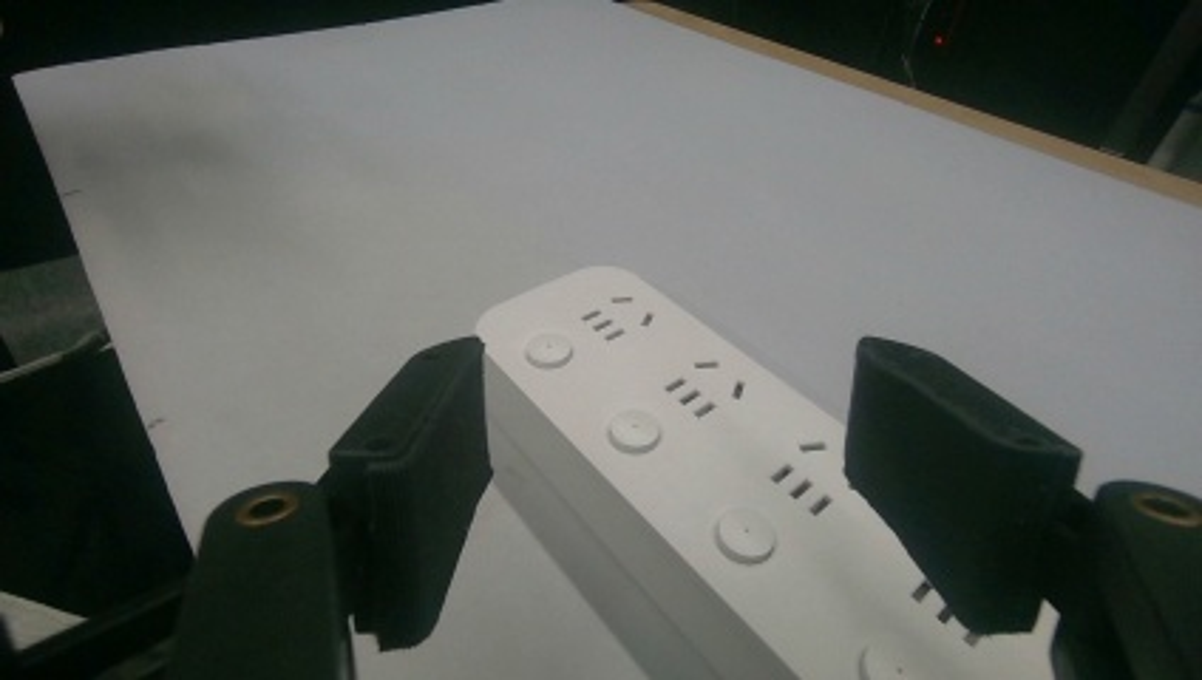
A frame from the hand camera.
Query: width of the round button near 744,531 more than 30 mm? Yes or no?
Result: No.
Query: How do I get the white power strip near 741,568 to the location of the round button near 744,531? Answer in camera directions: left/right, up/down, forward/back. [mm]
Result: 2 to the right / 7 up / 5 forward
